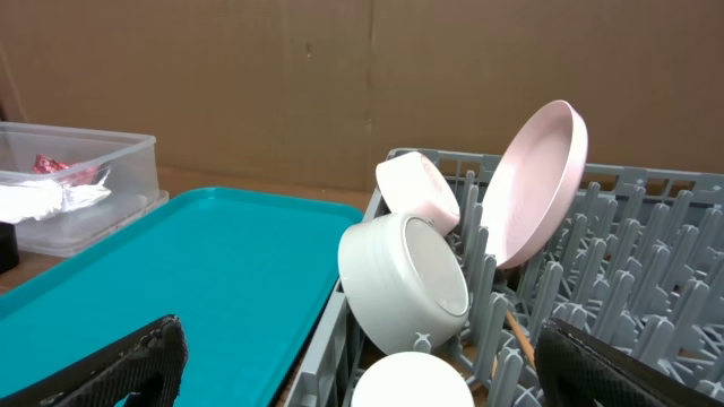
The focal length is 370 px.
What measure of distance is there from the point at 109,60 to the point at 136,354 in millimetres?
808

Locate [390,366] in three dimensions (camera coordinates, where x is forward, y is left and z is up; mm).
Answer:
(182, -16, -82)

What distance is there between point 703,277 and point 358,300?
1.359ft

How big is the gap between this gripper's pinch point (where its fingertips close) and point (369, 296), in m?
0.151

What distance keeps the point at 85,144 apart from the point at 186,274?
0.356 meters

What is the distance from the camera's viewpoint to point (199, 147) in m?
0.716

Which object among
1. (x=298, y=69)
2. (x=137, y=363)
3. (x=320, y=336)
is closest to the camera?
(x=137, y=363)

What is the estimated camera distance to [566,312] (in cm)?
33.4

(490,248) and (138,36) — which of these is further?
(138,36)

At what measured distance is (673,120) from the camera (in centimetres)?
50.7

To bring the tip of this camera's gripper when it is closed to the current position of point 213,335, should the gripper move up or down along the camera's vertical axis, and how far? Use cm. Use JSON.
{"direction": "down", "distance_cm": 8.8}

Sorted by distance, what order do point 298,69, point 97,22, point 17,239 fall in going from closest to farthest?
1. point 17,239
2. point 298,69
3. point 97,22

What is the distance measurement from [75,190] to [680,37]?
2.565 ft

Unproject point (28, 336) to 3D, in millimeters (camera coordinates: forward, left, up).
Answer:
(327, 296, -121)

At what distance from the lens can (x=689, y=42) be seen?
47.0 cm

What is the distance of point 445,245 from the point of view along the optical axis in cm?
31.4

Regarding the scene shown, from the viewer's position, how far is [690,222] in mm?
507

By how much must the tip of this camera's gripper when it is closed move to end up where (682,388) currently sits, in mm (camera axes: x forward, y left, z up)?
(-35, -53, 4)

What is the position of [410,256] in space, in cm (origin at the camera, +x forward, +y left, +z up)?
(25.0, -3.5, -3.7)

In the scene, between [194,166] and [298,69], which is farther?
[194,166]

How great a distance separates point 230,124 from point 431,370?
613mm

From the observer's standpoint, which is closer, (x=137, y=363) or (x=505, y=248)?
(x=137, y=363)

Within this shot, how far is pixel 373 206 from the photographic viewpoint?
14.26 inches

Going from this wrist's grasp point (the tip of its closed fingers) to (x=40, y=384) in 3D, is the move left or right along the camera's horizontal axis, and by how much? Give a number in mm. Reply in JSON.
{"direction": "left", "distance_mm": 53}

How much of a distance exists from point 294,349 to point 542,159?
318mm

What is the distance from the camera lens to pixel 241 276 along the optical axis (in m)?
0.420

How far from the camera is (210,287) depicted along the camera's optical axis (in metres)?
0.399
